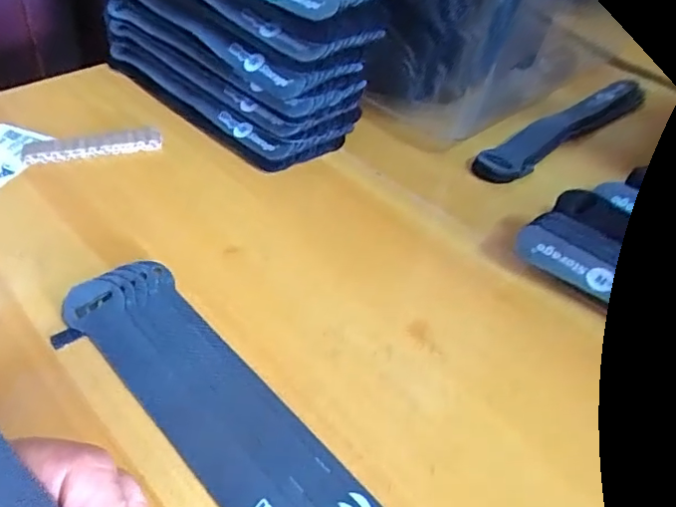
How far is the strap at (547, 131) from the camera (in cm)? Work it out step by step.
Edges: (477, 178), (641, 86)
Actual size ≈ 13.2 cm
Size in pixels = sqrt((641 - 477)^2 + (178 - 86)^2) = 188 px
Focal length ≈ 570 px
Depth = focal length * actual size / size in pixels = 570 * 13.2 / 188 = 40.0 cm
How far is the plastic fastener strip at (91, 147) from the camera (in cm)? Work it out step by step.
Edges: (21, 154), (162, 138)
Actual size ≈ 9.2 cm
Size in pixels = sqrt((162 - 21)^2 + (154 - 138)^2) = 142 px
Depth = focal length * actual size / size in pixels = 570 * 9.2 / 142 = 36.9 cm
